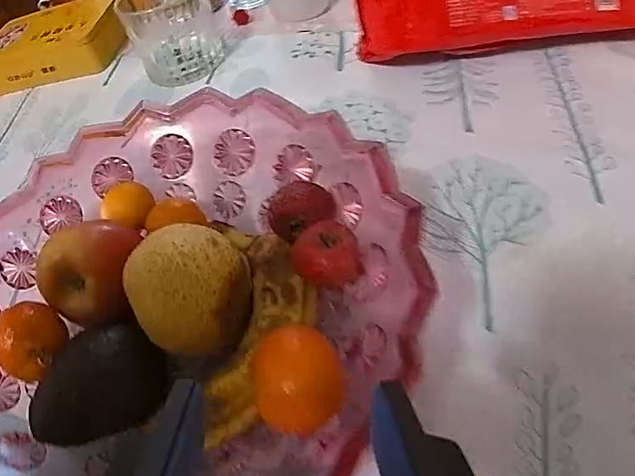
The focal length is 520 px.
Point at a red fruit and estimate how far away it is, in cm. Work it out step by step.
Location: (325, 254)
Opposite edges: (291, 262), (358, 249)
Apparent size = sqrt((358 - 291)^2 + (262 - 249)^2) = 68 px
Physical size ≈ 3.3 cm
Depth = focal length * physical size / apparent size = 520 * 3.3 / 68 = 25.2 cm
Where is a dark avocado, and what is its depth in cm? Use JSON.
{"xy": [104, 385], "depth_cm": 23.4}
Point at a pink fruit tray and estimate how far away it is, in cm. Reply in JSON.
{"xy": [221, 151], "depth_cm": 32.2}
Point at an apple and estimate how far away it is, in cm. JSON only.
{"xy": [80, 262], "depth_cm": 26.3}
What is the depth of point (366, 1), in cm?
36.7
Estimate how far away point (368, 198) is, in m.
0.26
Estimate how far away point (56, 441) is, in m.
0.23
